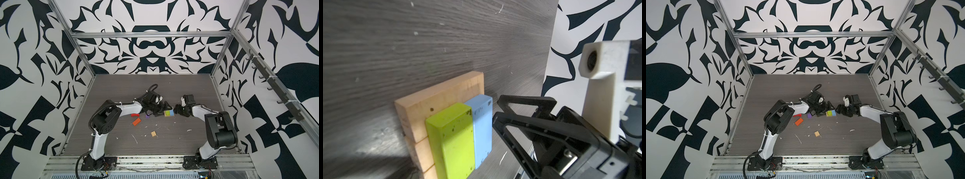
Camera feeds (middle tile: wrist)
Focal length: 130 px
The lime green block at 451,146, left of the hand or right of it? left
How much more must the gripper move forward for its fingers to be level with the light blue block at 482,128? 3.0 centimetres
